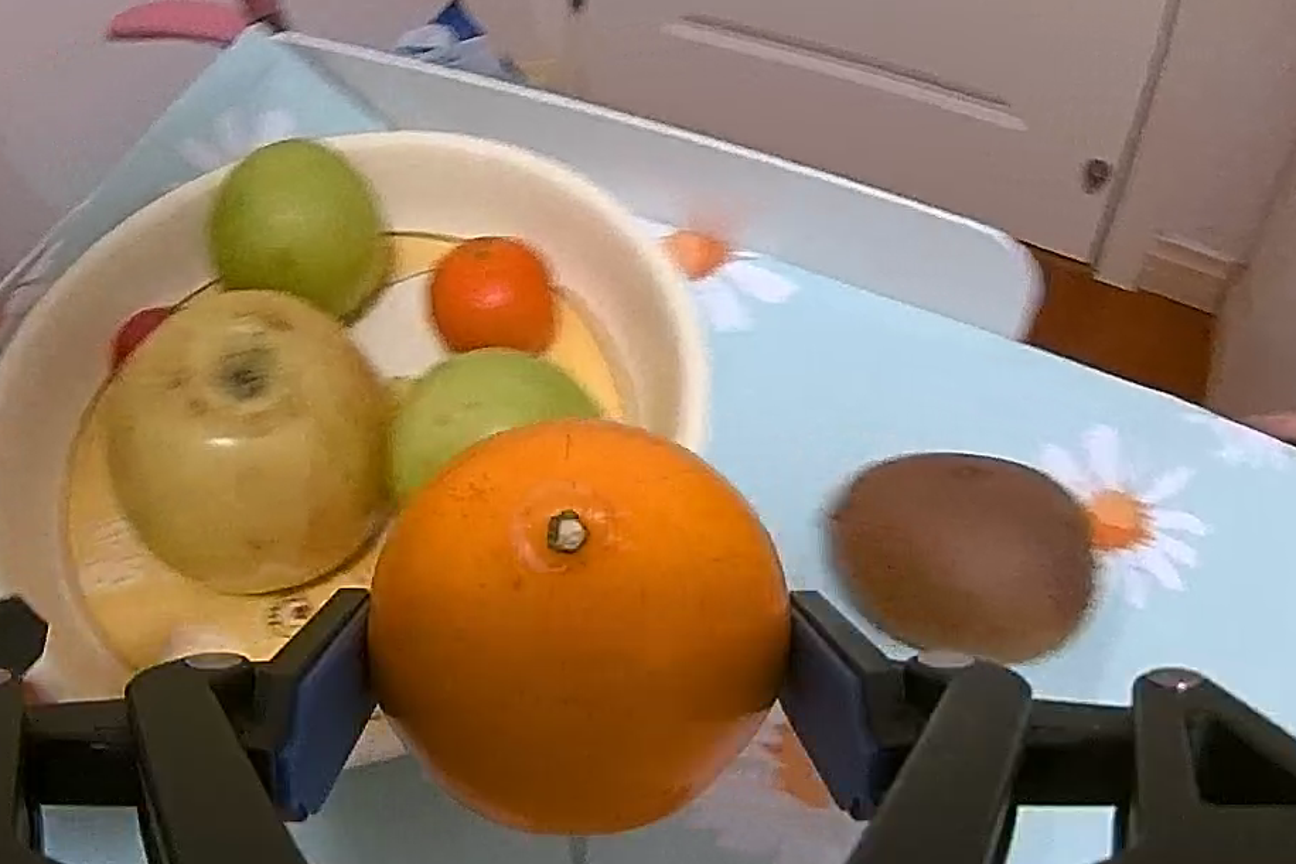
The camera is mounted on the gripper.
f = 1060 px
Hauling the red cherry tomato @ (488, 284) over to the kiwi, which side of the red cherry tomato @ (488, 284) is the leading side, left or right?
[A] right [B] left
A
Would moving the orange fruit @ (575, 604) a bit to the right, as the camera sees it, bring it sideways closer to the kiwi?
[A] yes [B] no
A
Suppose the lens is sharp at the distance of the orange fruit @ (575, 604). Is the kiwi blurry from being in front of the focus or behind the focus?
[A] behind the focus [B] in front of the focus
A
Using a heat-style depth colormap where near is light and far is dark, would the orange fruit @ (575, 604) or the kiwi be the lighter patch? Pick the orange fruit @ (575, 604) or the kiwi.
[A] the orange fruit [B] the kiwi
A
